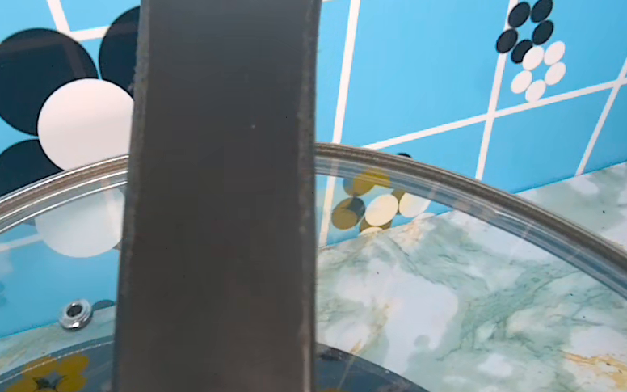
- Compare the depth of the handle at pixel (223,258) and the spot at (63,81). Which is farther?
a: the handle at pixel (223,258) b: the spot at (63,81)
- b
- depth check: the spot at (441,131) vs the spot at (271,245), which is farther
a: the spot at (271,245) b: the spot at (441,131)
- b
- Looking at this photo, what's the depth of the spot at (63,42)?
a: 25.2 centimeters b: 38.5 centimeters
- a
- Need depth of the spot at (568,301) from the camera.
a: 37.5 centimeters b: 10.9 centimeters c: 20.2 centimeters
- a
